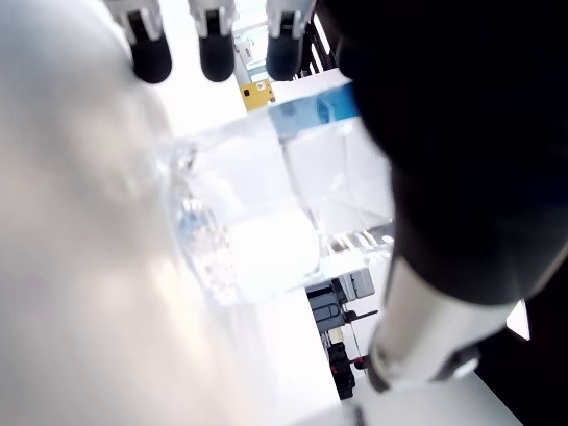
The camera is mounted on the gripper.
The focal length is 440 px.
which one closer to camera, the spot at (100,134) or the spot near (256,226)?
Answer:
spot at (100,134)
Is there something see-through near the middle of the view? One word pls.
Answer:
Yes
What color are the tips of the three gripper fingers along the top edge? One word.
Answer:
Black
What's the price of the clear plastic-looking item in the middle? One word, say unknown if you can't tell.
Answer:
Unknown
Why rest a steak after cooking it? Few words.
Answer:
So it keeps its juices
